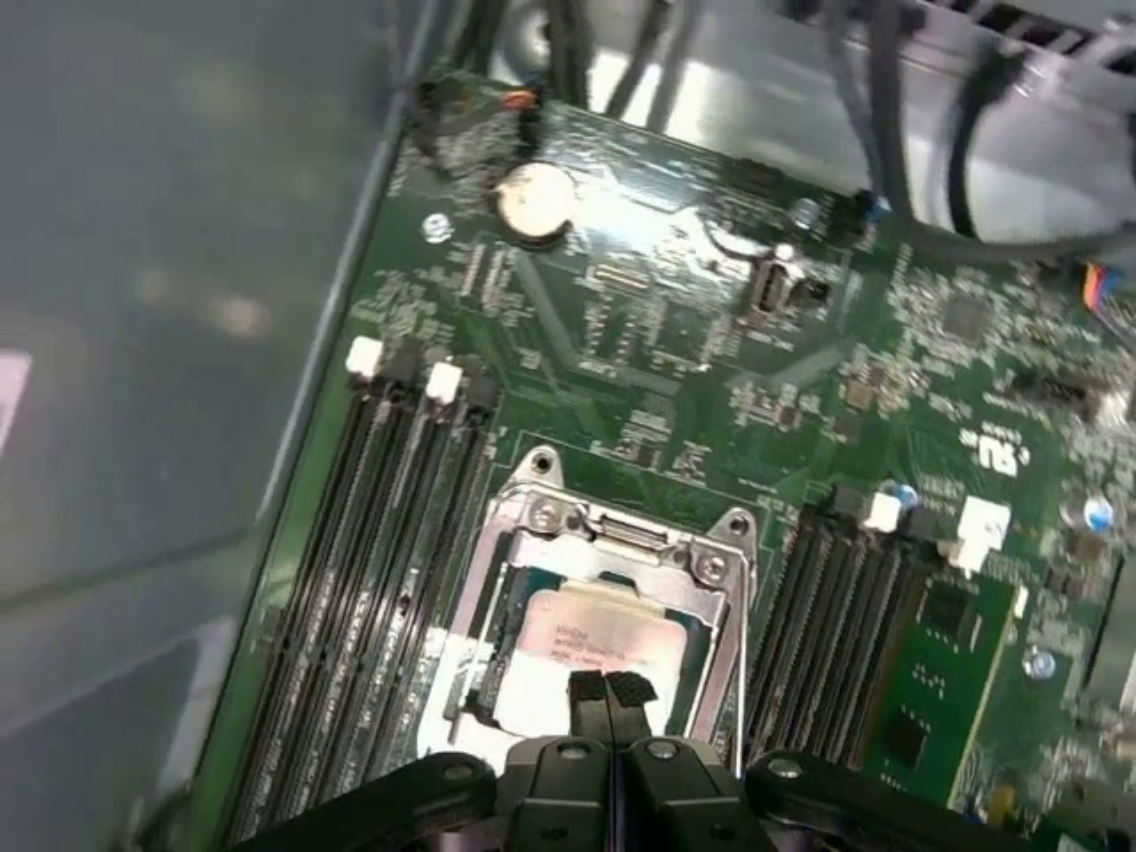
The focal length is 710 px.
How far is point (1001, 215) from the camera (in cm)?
21.0
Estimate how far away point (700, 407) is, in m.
0.192
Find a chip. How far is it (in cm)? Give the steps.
Position in the image: (906, 737)
Endpoints: (886, 725), (922, 751)
Span in the image = √((922 - 886)² + (751 - 725)²) = 44 px
True span ≈ 1.0 cm
Distance from the camera = focal length × true span / span in the image = 710 × 1.0 / 44 = 16.1 cm
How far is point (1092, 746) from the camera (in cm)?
19.5
